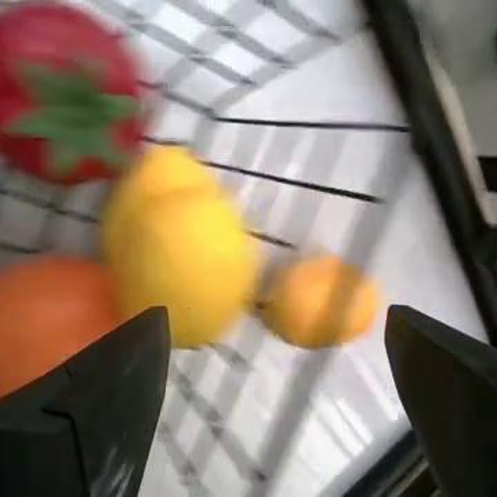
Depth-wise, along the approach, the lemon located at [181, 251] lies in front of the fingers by 65mm.
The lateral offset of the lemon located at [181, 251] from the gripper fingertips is 31mm to the left.
